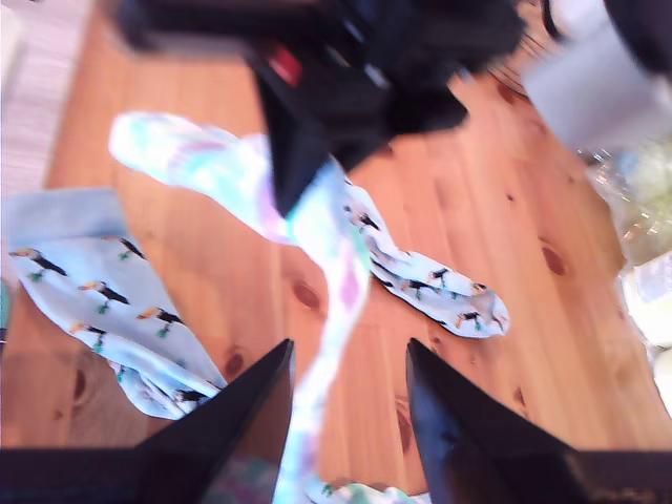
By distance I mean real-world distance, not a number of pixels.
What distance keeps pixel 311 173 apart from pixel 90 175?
0.255 meters

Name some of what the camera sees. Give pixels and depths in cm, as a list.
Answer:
- hanging sock [316, 242]: 20.4 cm

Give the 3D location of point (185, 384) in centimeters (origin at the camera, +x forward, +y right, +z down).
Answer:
(30.8, -10.2, 8.4)

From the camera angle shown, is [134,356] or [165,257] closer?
[134,356]

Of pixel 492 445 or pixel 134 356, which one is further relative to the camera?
pixel 134 356

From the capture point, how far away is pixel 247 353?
0.351 metres

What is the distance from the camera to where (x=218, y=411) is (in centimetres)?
9.1

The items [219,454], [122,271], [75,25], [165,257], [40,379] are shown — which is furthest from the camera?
[75,25]

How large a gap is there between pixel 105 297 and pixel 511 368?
1.170ft

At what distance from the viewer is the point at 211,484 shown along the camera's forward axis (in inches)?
2.84

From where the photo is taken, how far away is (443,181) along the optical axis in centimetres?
54.5

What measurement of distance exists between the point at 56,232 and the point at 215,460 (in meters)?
0.302

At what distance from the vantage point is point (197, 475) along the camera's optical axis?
0.067 meters

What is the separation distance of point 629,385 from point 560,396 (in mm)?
111

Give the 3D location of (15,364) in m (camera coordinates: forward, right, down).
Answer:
(0.286, -0.197, 0.066)

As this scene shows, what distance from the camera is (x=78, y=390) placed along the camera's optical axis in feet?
0.966

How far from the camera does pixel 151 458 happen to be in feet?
0.184

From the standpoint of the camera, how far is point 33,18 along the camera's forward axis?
41.1cm
